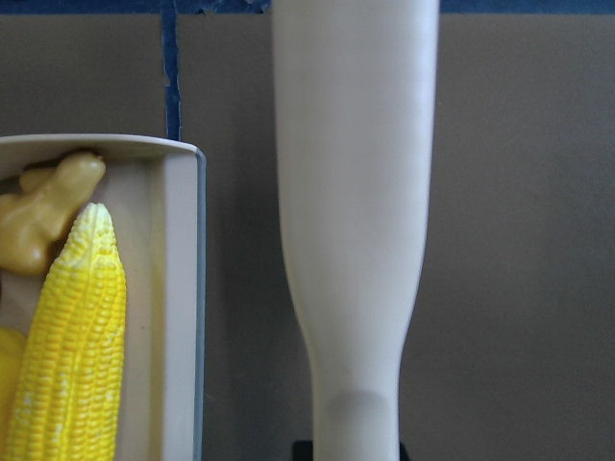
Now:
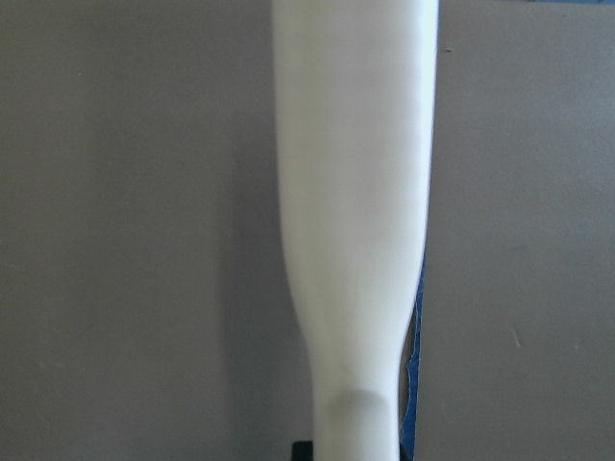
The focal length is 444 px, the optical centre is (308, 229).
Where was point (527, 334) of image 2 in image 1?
out of view
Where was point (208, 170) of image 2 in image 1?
[564, 205]
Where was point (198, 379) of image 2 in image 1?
[520, 414]
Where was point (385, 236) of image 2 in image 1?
moved
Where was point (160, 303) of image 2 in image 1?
[493, 337]
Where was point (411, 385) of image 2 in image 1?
out of view
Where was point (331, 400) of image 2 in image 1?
moved
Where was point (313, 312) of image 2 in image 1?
moved
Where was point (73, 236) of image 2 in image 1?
hidden
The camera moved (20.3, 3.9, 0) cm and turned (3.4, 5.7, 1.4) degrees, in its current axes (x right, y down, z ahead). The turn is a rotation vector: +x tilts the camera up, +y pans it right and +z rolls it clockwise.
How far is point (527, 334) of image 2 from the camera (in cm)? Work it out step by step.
Match in image 1: out of view, so can't triangulate
Depth ~ 32.7 cm
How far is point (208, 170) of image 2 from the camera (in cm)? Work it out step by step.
Match in image 1: (564, 205)
Lens distortion: small
Without the rotation = (564, 205) rotated by (-3.4, -5.7, -1.4) degrees = (507, 227)
Shift in x = 507 - 208 = 299 px
Pixels from centre = 507 - 308 = 199 px
Depth = (focal length * move right - pixels from centre * move ahead) / shift = (444 * 20.3 - 199 * 0) / 299 = (9013.2 - 0) / 299 = 9013.2 / 299 = 30.1 cm
